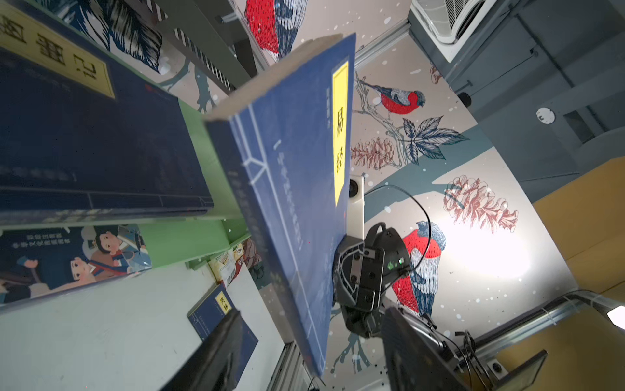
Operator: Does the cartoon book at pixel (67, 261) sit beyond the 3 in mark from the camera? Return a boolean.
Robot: true
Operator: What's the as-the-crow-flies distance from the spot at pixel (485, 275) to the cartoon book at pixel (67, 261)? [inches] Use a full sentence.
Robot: The direct distance between the spot at pixel (485, 275) and the cartoon book at pixel (67, 261) works out to 39.0 in.
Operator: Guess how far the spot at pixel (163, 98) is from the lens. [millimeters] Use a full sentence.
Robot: The spot at pixel (163, 98) is at a depth of 227 mm.
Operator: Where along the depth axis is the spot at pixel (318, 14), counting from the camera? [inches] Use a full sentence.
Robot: The spot at pixel (318, 14) has a depth from the camera of 23.2 in.
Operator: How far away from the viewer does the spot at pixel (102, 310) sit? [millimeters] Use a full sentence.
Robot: The spot at pixel (102, 310) lies at roughly 356 mm from the camera.
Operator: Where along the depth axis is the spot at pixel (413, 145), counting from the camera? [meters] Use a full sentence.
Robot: From the lens, the spot at pixel (413, 145) is about 0.772 m away.
